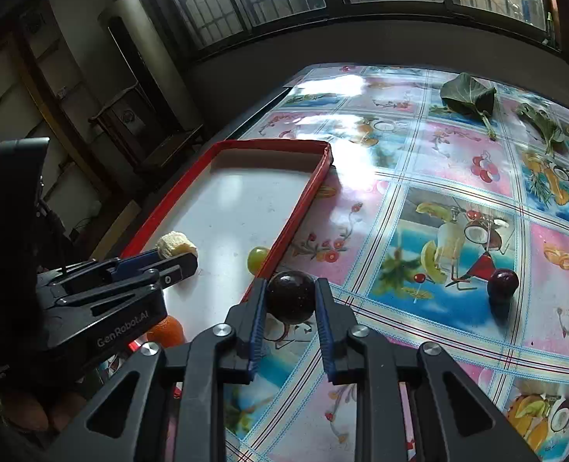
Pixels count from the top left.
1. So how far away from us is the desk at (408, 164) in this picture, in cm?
Roughly 24.2 centimeters from the viewpoint.
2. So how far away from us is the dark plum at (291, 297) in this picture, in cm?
Roughly 11.2 centimeters from the viewpoint.
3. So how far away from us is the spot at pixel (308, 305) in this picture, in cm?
Roughly 11.3 centimeters from the viewpoint.
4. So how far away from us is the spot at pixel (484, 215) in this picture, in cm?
Roughly 17.2 centimeters from the viewpoint.
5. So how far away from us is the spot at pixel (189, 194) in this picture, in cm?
Roughly 33.8 centimeters from the viewpoint.
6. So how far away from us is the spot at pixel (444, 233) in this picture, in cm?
Roughly 18.0 centimeters from the viewpoint.
